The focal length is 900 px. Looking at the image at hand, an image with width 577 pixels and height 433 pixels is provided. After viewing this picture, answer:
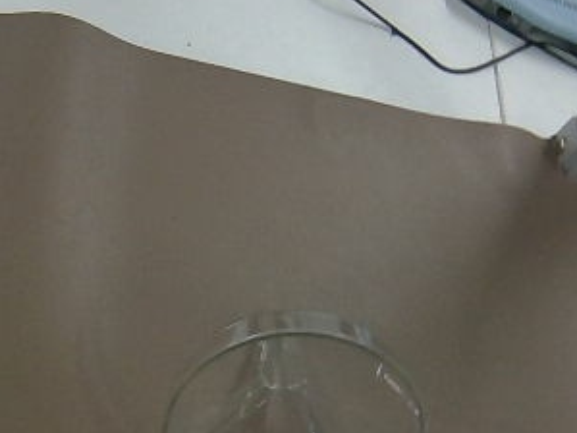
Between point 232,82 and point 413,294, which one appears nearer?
point 413,294

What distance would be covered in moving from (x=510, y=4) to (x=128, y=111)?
39.0 centimetres

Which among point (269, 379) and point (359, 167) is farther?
point (359, 167)

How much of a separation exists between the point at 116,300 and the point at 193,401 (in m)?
0.065

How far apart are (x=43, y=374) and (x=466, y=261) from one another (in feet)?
0.794

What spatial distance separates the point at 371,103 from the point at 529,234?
0.122m

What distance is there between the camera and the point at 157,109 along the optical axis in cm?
51.9

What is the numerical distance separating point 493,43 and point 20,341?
476mm

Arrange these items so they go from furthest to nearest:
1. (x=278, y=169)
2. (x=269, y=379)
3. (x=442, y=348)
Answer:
(x=278, y=169) > (x=442, y=348) > (x=269, y=379)

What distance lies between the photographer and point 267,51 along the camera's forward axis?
2.146 feet

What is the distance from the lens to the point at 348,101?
1.829 feet

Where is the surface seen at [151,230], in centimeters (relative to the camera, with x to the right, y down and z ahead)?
(-7.3, 0.8, 47.4)

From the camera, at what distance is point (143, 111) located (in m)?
0.515

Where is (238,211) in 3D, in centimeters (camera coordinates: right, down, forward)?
(-2.8, -0.3, 49.3)

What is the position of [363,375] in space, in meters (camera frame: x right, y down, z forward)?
(0.039, 0.082, 0.459)

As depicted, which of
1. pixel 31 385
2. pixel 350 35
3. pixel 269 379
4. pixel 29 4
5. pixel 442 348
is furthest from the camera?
pixel 350 35

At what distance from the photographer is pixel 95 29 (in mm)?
537

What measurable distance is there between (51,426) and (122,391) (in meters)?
0.038

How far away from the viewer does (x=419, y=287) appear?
1.627ft

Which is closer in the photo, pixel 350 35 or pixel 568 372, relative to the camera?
pixel 568 372

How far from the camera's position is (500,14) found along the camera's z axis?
0.780 meters

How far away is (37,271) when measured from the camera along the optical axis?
44.5 centimetres

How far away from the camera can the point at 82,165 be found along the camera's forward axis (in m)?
0.484
